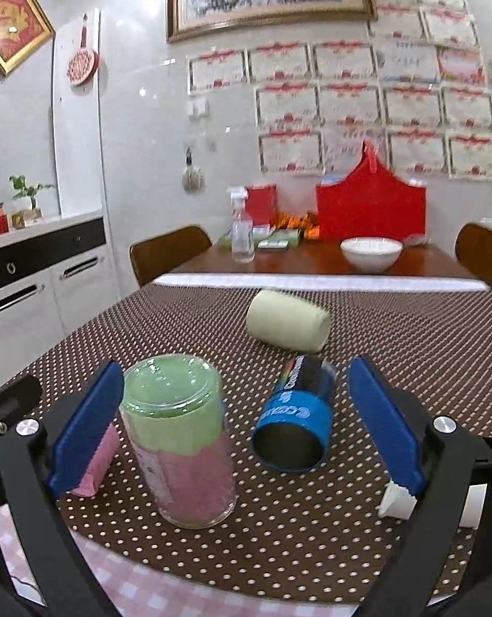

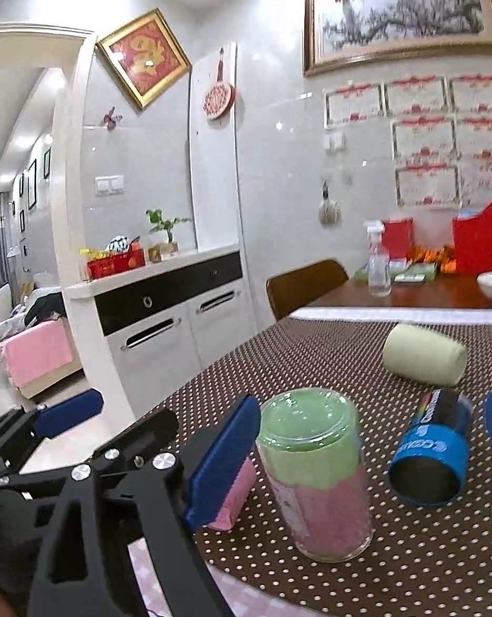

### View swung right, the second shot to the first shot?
yes

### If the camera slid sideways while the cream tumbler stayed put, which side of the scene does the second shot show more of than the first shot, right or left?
left

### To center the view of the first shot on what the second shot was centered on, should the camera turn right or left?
left

